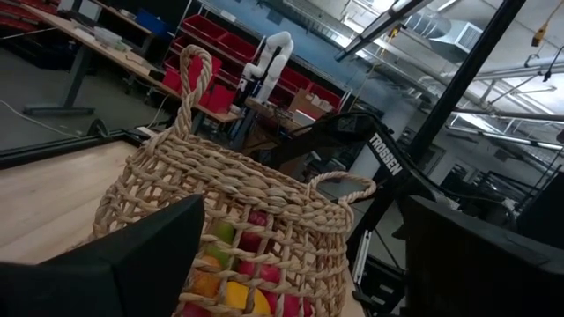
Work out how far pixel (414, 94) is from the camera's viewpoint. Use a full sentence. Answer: In camera coordinates, pixel (414, 94) has a depth of 518.6 cm.
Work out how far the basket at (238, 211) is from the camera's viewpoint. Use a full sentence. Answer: In camera coordinates, the basket at (238, 211) has a depth of 24.9 cm.
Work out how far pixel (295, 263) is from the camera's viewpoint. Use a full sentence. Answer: In camera coordinates, pixel (295, 263) has a depth of 26.4 cm.
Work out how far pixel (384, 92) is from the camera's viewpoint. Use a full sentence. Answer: In camera coordinates, pixel (384, 92) has a depth of 521.0 cm.
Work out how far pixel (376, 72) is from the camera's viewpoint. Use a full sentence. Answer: In camera coordinates, pixel (376, 72) has a depth of 517.5 cm.
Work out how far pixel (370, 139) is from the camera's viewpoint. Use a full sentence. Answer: In camera coordinates, pixel (370, 139) has a depth of 54.9 cm.
